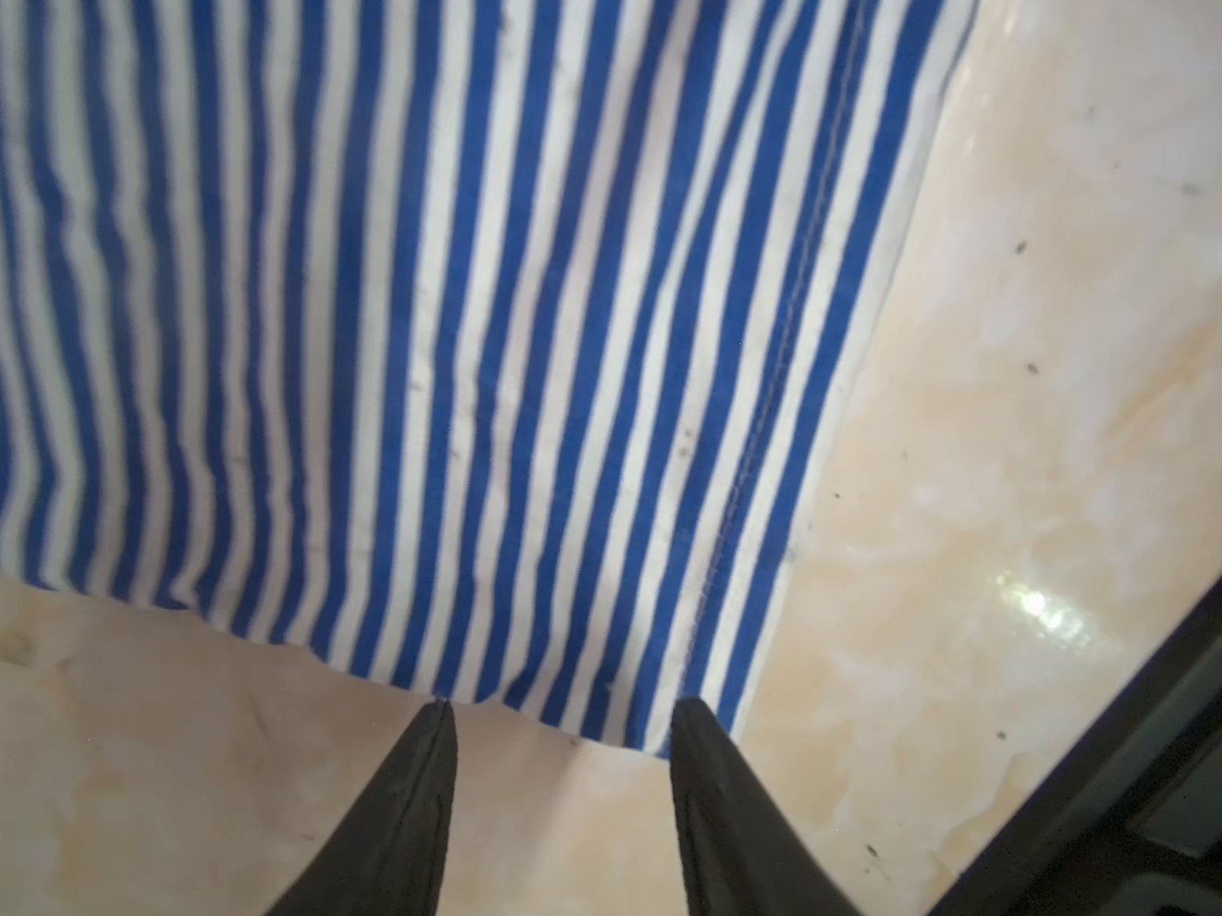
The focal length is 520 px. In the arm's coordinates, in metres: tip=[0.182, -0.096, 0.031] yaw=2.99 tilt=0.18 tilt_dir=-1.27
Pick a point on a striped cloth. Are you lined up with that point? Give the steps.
Striped cloth: pixel (340, 322)
Going straight down, the gripper lands at: (560, 643)
Offset right in the image: about -0.042 m
Offset up in the image: about 0.067 m
Image right, in the arm's axes = (cos(yaw), sin(yaw)) = (cos(2.99), sin(2.99)) = (-0.989, 0.151)
Image up, in the arm's axes = (-sin(yaw), cos(yaw)) = (-0.151, -0.989)
Move = offset right * image right + offset up * image up = -0.042 * (-0.989, 0.151) + 0.067 * (-0.151, -0.989) = (0.031, -0.073) m
Target = tip + move = (0.182, -0.096) + (0.031, -0.073) = (0.213, -0.169) m
Length of the move = sqrt(0.031^2 + (-0.073)^2) = 0.079 m
Lined up (within 0.02 m)? 0.079 >= 0.02, so no
